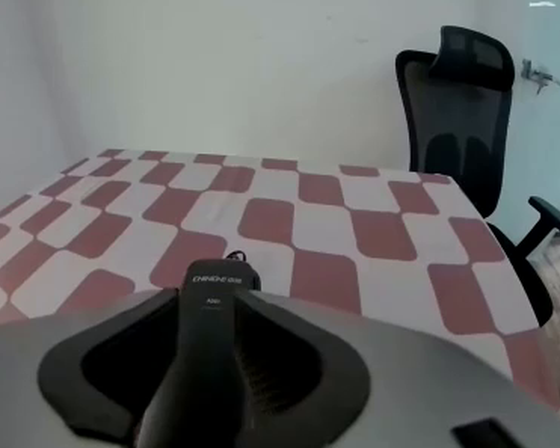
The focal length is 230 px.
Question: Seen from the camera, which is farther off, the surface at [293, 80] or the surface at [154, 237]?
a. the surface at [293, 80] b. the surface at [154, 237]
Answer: a

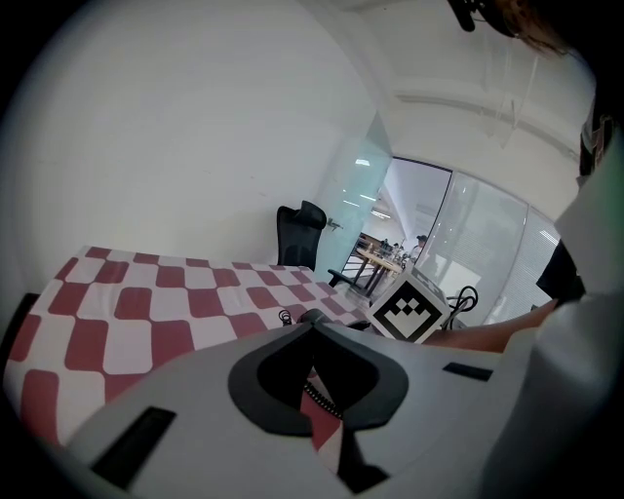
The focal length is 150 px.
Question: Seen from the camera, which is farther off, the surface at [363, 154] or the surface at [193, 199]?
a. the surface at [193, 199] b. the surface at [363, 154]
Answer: b

